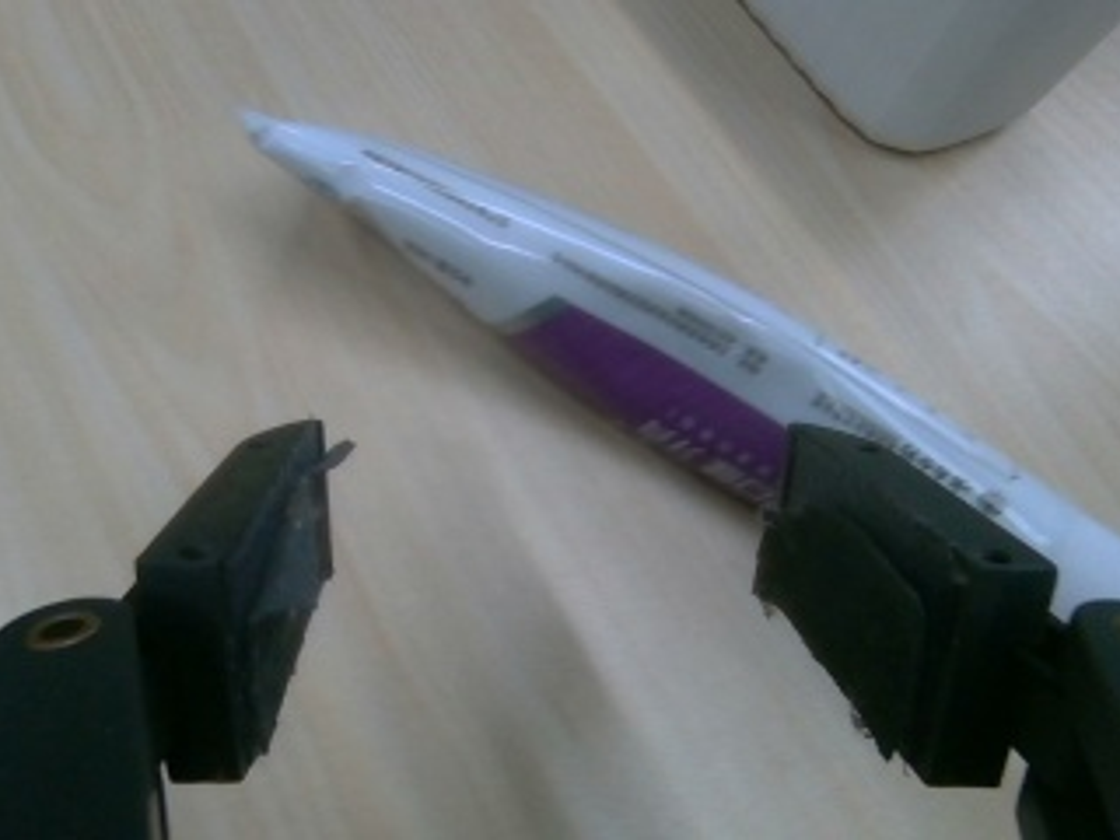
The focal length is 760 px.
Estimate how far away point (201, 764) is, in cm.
7.0
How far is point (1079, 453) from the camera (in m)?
0.185
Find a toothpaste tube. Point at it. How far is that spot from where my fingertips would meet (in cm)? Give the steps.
Where the fingertips would meet: pixel (541, 464), depth ≈ 11.2 cm
Toothpaste tube: pixel (680, 355), depth ≈ 15.1 cm
Ahead = object depth − fingertip depth = 15.1 − 11.2 = 3.9 cm
Right of the fingertips ≈ 3.1 cm
Down from the fingertips ≈ -1.9 cm
Distance = √(ahead² + right² + down²) = √(3.9² + 3.1² + (-1.9)²) = 5.3 cm
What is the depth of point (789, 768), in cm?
14.6
